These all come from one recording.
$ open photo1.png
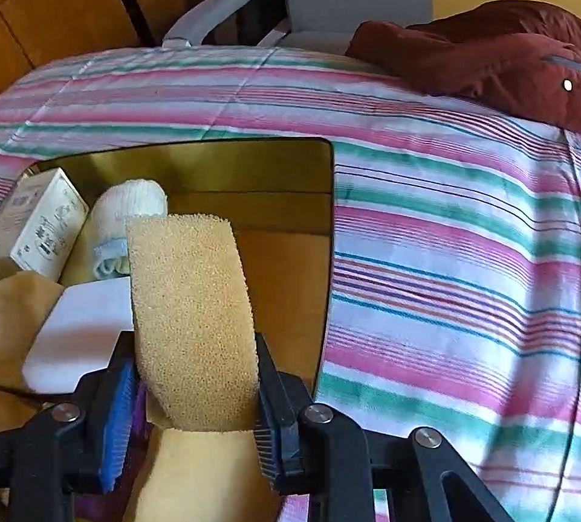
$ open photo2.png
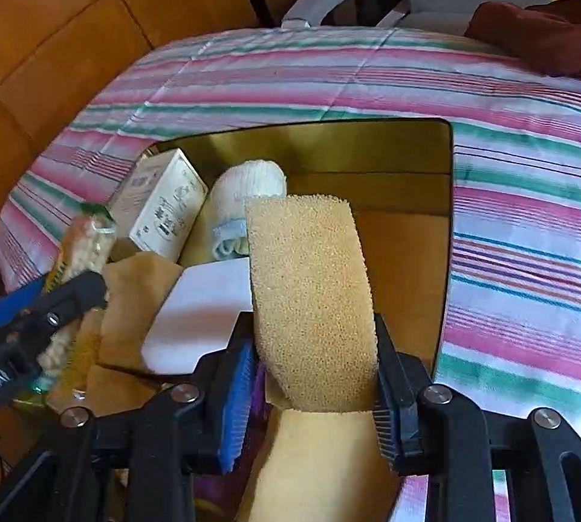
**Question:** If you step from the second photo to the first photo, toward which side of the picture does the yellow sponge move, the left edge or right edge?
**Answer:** left edge

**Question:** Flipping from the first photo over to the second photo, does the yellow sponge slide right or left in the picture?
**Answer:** right

